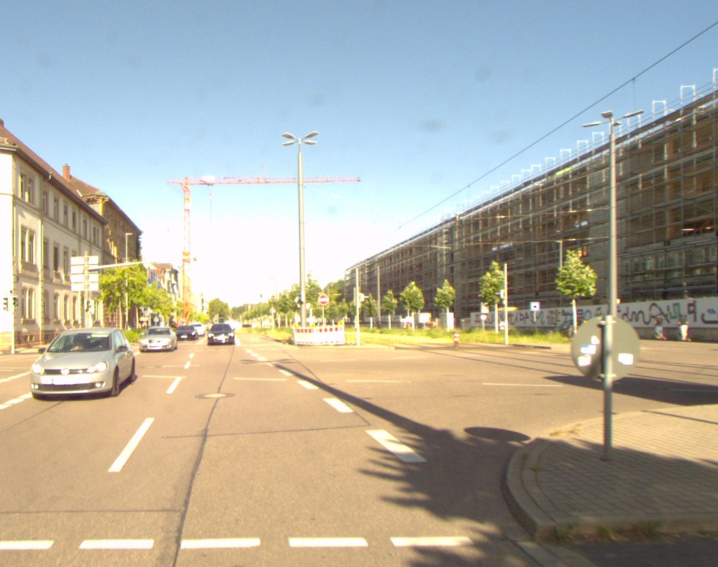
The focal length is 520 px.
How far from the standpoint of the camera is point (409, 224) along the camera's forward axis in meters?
30.6

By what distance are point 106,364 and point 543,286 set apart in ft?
253

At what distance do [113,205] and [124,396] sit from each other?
49.3 metres

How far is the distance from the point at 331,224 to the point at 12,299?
63.5ft

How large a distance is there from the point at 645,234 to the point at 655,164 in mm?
7419

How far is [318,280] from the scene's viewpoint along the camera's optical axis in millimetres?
44575

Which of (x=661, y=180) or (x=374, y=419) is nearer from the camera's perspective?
(x=374, y=419)

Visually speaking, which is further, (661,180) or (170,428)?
(661,180)

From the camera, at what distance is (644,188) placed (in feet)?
219

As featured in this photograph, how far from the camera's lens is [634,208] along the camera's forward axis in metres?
66.0

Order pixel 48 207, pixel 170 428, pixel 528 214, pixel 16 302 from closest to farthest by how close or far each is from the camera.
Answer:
1. pixel 170 428
2. pixel 16 302
3. pixel 48 207
4. pixel 528 214

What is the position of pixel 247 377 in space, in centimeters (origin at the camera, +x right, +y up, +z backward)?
(-323, -264, -1439)

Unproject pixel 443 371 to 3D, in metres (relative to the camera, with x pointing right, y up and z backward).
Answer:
(2.22, -2.65, -16.61)

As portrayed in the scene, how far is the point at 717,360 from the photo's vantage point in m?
9.86

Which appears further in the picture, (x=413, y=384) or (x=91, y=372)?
(x=413, y=384)

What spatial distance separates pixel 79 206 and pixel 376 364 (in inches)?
1369

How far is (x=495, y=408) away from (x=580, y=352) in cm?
475

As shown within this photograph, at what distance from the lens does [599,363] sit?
5.36 m

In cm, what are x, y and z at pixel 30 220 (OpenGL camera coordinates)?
(-2105, 421, -2985)

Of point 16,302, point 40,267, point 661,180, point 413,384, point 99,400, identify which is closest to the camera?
point 99,400

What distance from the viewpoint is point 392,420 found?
8.62 meters

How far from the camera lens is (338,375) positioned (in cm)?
1524

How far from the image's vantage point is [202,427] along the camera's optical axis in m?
7.63
